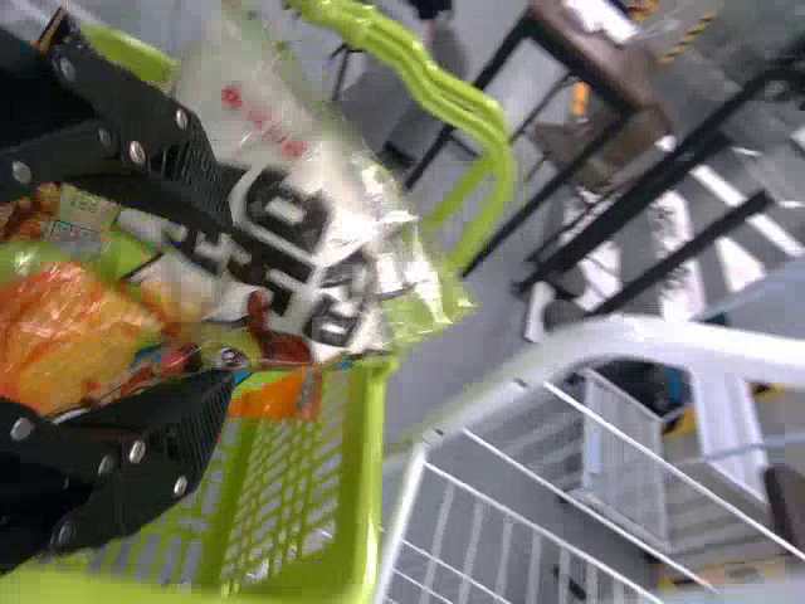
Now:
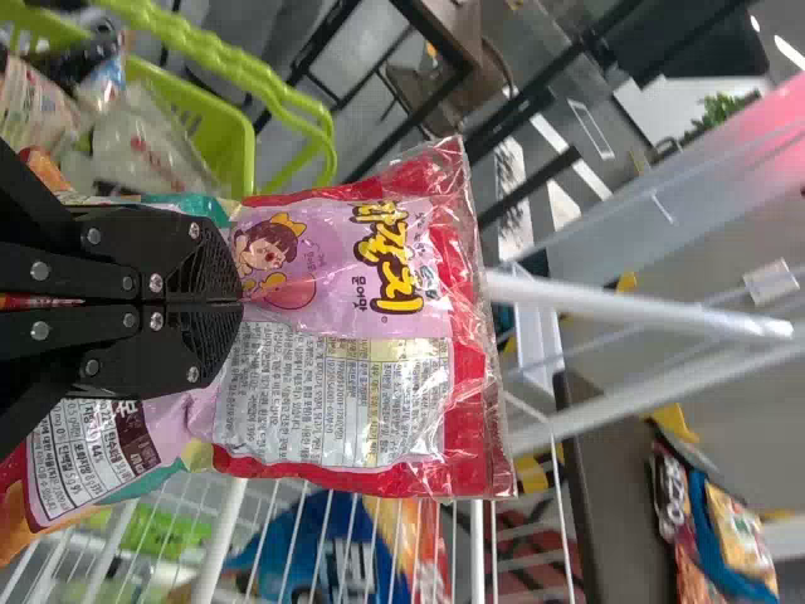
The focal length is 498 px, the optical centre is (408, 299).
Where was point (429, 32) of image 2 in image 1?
[587, 75]
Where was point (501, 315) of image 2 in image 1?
[668, 386]
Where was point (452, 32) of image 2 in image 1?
[612, 74]
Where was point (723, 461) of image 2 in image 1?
out of view
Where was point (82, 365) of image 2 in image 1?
on the gripper
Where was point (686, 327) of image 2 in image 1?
out of view
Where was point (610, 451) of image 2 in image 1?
out of view
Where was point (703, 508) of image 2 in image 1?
out of view
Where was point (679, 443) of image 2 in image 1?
out of view
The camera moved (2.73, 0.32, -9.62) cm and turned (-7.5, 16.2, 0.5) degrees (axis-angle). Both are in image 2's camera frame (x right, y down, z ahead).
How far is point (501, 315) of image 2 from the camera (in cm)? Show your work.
Same point in image 1: (668, 386)
Lens distortion: small
Without the rotation = (668, 386) rotated by (7.5, -16.2, -0.5) degrees = (506, 313)
Disparity in x = 506 - 501 = 5 px, too small to triangulate
Depth by eye: about 241.9 cm
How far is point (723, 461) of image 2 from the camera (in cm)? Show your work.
Same point in image 1: out of view, so can't triangulate
Depth by eye: about 151.9 cm
